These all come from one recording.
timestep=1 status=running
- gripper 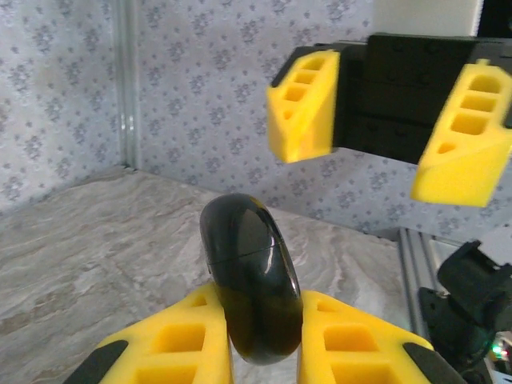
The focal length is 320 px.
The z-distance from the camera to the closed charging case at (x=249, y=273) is 7.2 cm.
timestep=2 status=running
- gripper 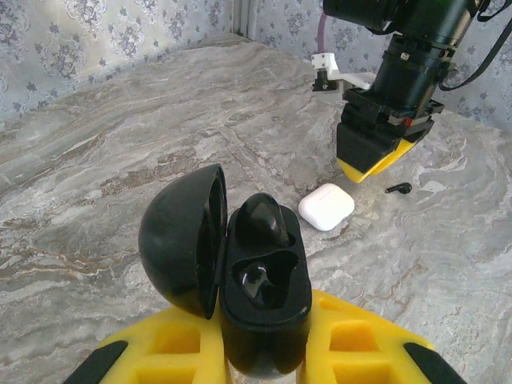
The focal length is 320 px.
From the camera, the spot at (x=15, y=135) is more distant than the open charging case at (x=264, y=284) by 31.4 cm.
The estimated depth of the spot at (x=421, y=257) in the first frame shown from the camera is 63.2 cm.
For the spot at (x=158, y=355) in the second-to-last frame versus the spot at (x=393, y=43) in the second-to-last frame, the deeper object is the spot at (x=393, y=43) in the second-to-last frame.
